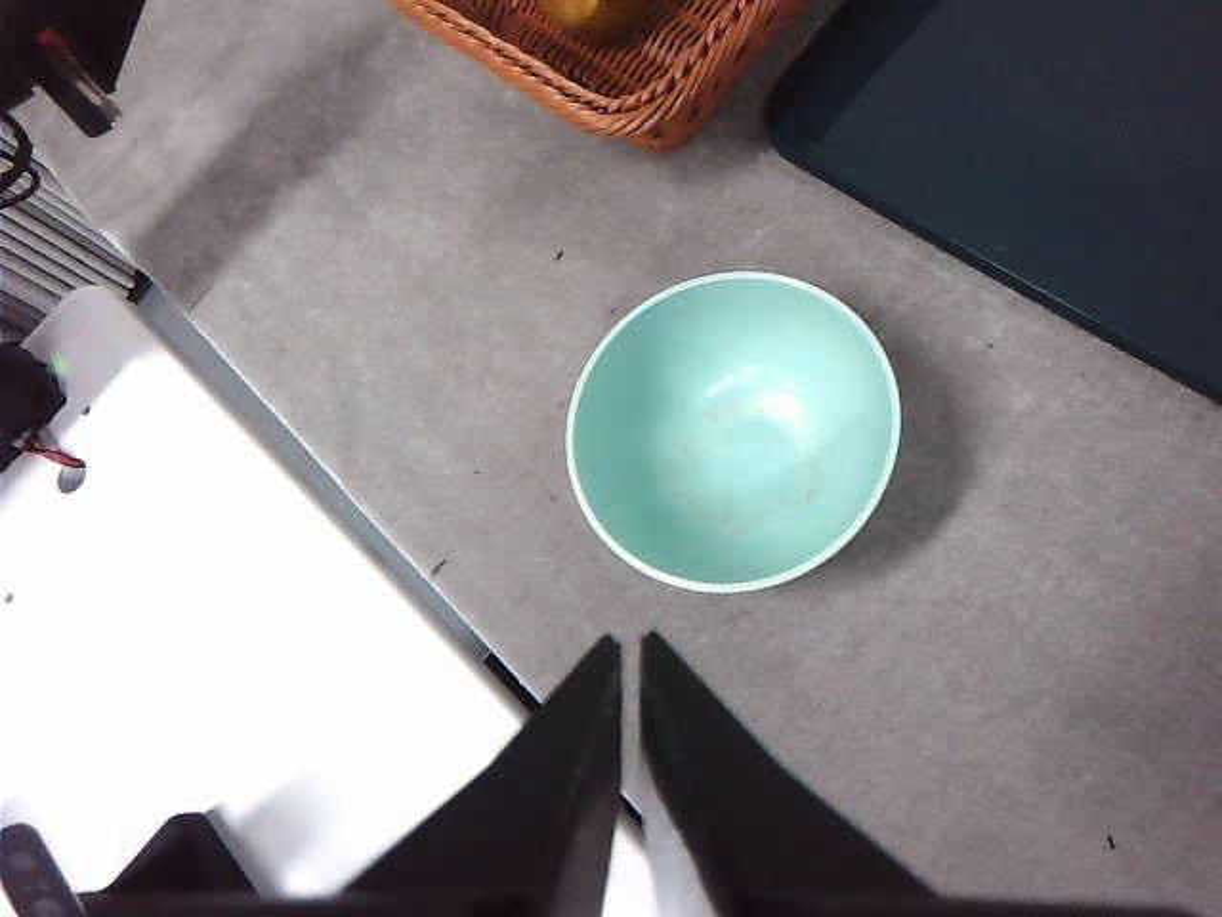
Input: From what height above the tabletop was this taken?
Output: It's 34.1 cm up.
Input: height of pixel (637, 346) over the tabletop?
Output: It's 4.4 cm up.
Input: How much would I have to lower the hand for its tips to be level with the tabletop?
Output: The tips are 22.0 cm up.
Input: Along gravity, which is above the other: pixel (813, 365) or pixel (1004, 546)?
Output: It's pixel (813, 365).
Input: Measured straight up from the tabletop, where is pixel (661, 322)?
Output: Its height is 4.7 cm.
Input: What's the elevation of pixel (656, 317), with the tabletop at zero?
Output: Its height is 5.0 cm.
